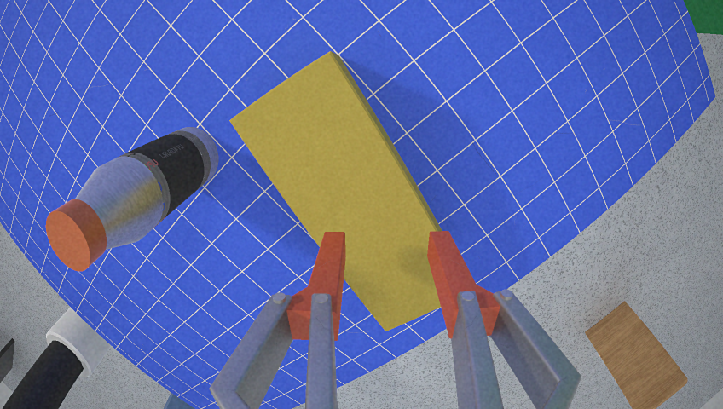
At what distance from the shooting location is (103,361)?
4.248 ft

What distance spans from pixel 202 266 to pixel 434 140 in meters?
0.217

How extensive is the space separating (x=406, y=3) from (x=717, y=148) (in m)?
1.569

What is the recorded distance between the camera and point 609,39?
191mm

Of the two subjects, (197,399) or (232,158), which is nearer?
(232,158)

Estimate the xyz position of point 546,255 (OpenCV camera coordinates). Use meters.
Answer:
(0.161, 0.044, 0.264)

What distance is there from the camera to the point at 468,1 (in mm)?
189

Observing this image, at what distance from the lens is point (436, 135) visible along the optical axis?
0.741ft

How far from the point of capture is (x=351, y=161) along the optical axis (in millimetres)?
173

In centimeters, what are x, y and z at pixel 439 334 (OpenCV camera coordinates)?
(27.8, 46.3, 112.5)

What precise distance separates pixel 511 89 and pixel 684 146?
1256 millimetres

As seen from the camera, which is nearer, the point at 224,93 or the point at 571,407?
the point at 224,93

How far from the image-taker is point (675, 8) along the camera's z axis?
0.170 metres

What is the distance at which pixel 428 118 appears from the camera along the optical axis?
0.221 metres

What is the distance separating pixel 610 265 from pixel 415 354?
815mm

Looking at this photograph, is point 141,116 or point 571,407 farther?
point 571,407

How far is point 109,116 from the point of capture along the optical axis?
21.7cm
